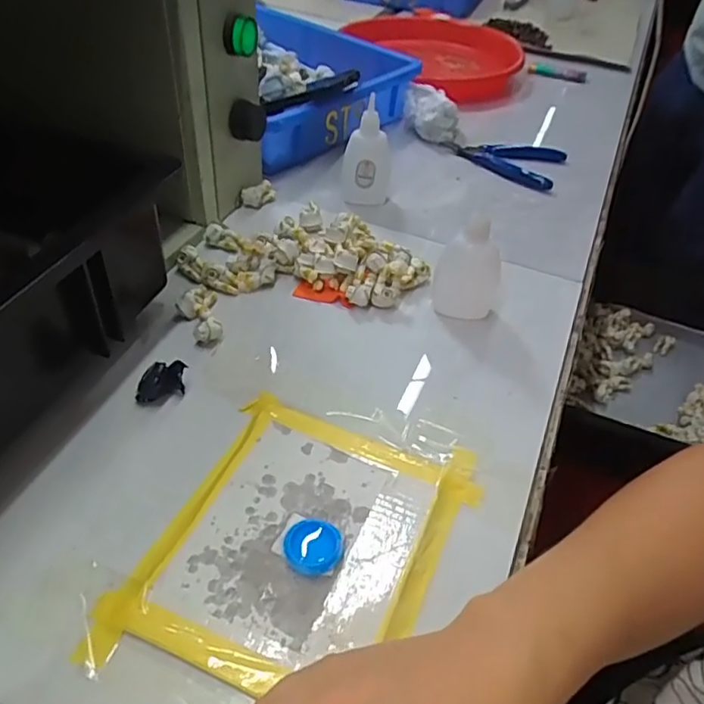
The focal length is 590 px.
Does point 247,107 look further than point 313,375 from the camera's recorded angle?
Yes

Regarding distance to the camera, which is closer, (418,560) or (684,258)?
(418,560)

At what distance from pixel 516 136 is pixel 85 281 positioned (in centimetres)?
65.8

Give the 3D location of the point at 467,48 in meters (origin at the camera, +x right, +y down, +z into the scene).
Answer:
(0.171, -0.449, 0.881)

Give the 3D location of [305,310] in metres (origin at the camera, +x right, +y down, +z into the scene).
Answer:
(-0.035, -0.031, 0.448)

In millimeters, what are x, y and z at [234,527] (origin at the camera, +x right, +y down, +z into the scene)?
(-62, 92, 311)

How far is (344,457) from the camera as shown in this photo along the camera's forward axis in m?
0.347

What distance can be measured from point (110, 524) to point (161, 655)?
76mm

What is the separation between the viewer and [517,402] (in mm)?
398

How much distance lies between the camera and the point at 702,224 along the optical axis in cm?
80.1

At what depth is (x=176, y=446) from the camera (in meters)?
0.352

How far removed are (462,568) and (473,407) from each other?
116mm

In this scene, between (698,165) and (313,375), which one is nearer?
(313,375)

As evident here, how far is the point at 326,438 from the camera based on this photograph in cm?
35.7

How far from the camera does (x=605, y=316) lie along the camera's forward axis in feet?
2.649

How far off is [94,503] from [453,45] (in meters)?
0.839

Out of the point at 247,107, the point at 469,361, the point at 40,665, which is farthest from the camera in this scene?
the point at 247,107

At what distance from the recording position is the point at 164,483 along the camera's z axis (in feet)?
1.095

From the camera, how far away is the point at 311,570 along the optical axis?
0.295 meters

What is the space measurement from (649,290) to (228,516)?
0.718 metres

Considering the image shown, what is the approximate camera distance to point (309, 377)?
1.290ft

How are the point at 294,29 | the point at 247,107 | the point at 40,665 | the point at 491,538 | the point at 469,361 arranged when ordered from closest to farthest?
the point at 40,665 < the point at 491,538 < the point at 469,361 < the point at 247,107 < the point at 294,29

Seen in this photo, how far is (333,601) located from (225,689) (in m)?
0.060
